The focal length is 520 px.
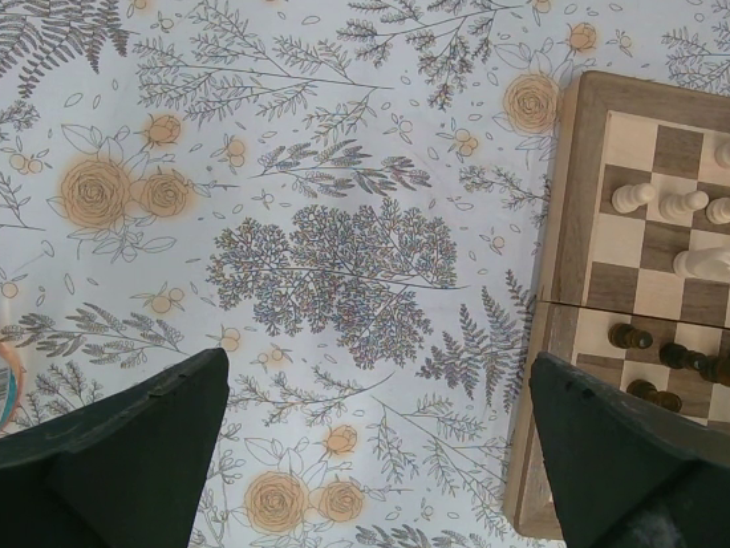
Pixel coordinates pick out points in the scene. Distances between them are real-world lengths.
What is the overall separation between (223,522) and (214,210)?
0.194 metres

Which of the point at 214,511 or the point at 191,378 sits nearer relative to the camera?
the point at 191,378

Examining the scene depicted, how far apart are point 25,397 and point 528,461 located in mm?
307

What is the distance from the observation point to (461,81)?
333 mm

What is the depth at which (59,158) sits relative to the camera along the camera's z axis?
12.56 inches

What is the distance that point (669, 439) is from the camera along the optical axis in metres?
0.080

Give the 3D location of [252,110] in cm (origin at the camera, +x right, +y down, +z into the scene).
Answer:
(-6.9, -10.1, 32.6)

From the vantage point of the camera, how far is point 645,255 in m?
0.311

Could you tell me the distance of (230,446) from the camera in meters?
0.320

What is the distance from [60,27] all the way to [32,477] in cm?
33.9

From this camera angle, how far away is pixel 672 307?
12.24 inches

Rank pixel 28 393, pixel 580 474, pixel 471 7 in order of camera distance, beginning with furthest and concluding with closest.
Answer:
pixel 471 7 → pixel 28 393 → pixel 580 474

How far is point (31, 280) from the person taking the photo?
316 millimetres

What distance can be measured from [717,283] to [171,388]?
331mm

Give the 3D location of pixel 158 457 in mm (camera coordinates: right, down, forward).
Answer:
(-41, 37, 103)

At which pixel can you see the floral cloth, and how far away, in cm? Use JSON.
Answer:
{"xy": [328, 263], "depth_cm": 32.6}

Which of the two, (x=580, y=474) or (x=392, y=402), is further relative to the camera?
(x=392, y=402)

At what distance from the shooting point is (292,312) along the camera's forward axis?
32.4 centimetres
